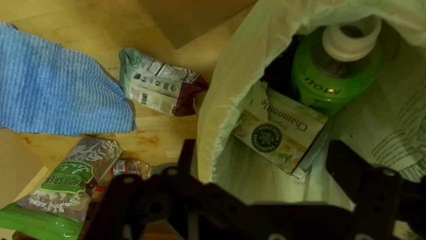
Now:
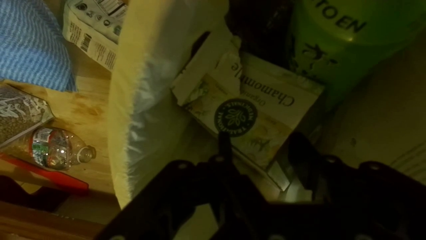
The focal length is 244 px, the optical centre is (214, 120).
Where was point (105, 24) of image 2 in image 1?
[156, 84]
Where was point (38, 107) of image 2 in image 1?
[112, 147]
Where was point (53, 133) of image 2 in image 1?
[127, 163]
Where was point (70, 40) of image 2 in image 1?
[132, 99]
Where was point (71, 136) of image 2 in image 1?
[138, 162]
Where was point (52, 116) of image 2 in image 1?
[122, 150]
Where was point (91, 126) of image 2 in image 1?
[152, 151]
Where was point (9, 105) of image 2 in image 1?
[94, 151]
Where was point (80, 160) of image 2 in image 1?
hidden
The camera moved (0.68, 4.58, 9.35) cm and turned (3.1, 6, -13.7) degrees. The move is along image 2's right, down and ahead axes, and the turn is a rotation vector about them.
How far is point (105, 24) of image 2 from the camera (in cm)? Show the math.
Same point in image 1: (156, 84)
Lens distortion: small
Without the rotation = (156, 84) rotated by (-3.1, -6, 13.7) degrees = (138, 80)
Shift in y = 80 - 24 = 56 px
Pixels from centre = 80 - 120 = -40 px
Depth = (focal length * move down - pixels from centre * move ahead) / shift = (244 * 4.58 - (-40) * 9.35) / 56 = (1117.52 - (-374)) / 56 = 1491.52 / 56 = 26.6 cm
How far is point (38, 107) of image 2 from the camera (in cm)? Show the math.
Same point in image 1: (112, 147)
Lens distortion: small
Without the rotation = (112, 147) rotated by (-3.1, -6, 13.7) degrees = (75, 132)
Shift in x = 75 - 38 = 37 px
Pixels from centre = 75 - 214 = -139 px
Depth = (focal length * move right - pixels from centre * move ahead) / shift = (244 * 0.68 - (-139) * 9.35) / 37 = (165.92 - (-1299.65)) / 37 = 1465.57 / 37 = 39.6 cm
